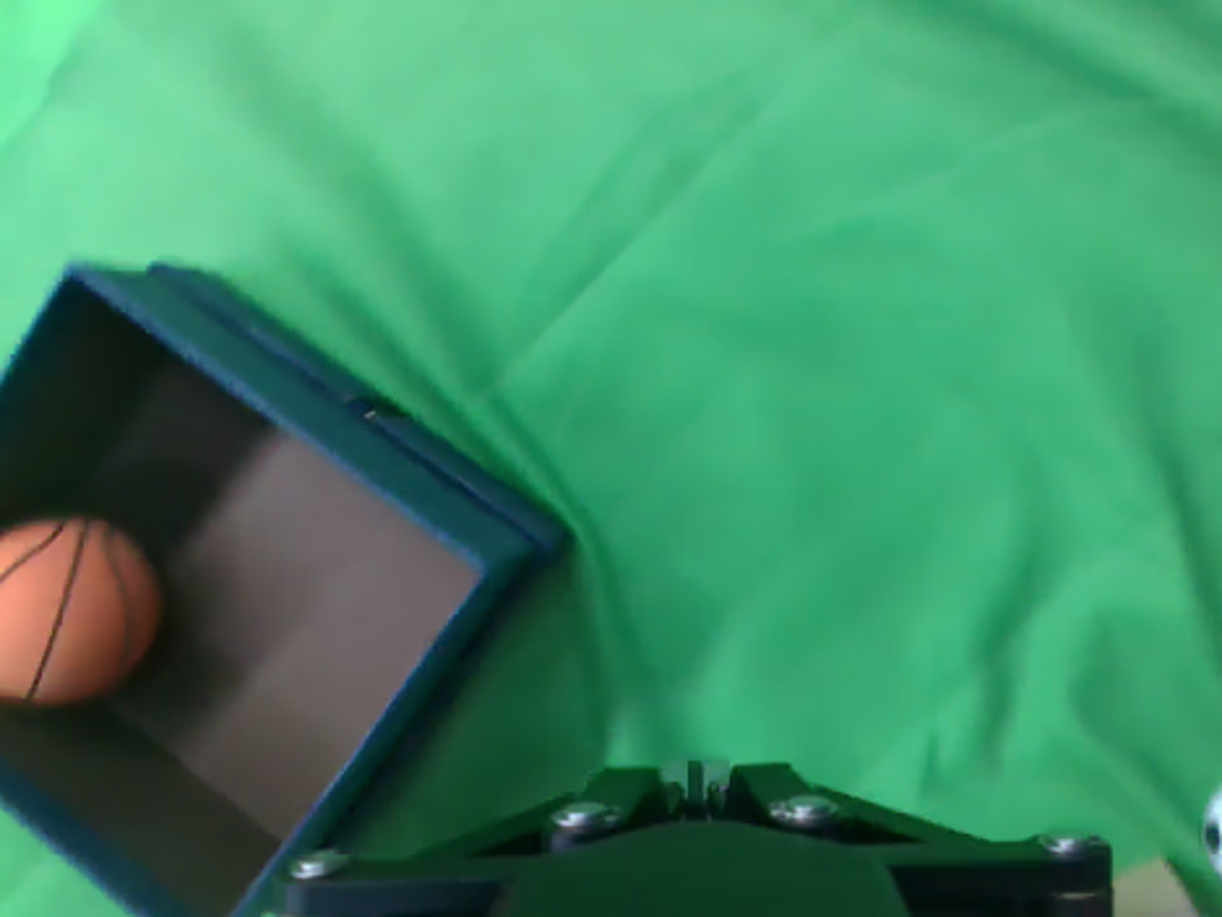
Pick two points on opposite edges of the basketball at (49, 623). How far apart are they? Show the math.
Actual size ≈ 5.8 cm
Edge pixels: (49, 519), (49, 704)
Apparent size = 704 - 519 = 185 px
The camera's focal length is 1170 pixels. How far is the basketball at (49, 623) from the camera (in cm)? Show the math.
Distance from the camera = focal length * actual size / apparent size = 1170 * 5.8 / 185 = 36.7 cm
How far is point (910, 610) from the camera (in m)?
0.389
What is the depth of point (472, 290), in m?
0.409
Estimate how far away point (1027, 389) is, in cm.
38.3
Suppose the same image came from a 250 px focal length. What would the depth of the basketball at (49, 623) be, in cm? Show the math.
Distance from the camera = focal length * actual size / apparent size = 250 * 5.8 / 185 = 7.8 cm
